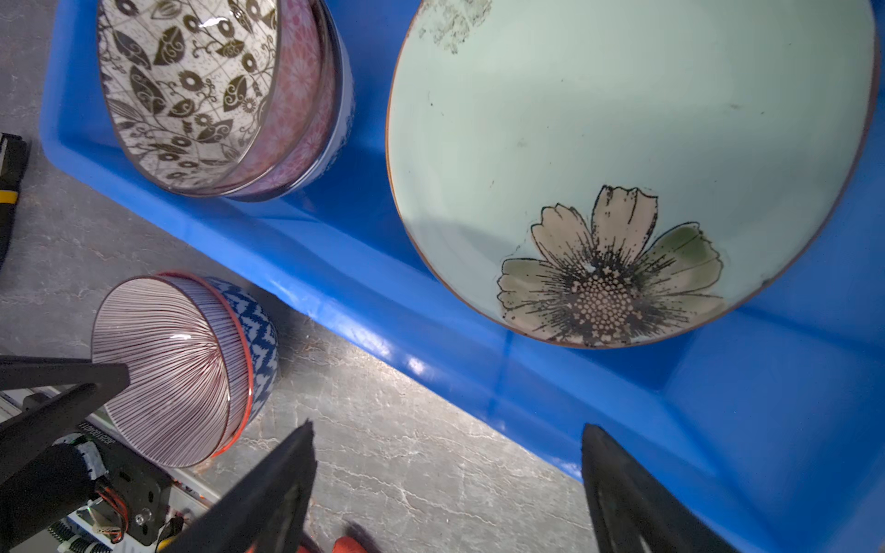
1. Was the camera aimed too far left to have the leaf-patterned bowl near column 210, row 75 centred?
no
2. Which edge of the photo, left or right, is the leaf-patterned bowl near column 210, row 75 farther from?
right
